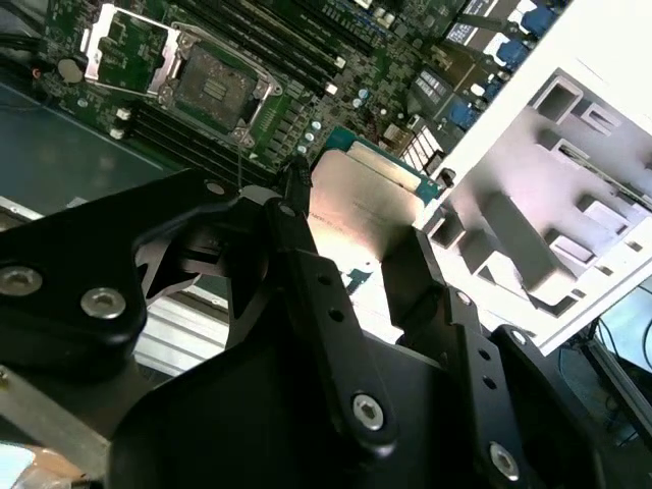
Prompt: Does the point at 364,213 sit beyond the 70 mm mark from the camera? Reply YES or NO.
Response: YES

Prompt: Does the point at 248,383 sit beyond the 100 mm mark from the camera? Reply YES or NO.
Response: NO

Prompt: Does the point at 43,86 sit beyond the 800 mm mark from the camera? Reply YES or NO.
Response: NO

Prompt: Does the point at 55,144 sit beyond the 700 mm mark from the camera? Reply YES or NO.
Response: NO

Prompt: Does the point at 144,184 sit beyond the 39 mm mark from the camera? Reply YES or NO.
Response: YES

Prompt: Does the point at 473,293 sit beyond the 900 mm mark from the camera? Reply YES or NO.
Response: NO

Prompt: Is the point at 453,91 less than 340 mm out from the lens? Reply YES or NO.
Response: YES

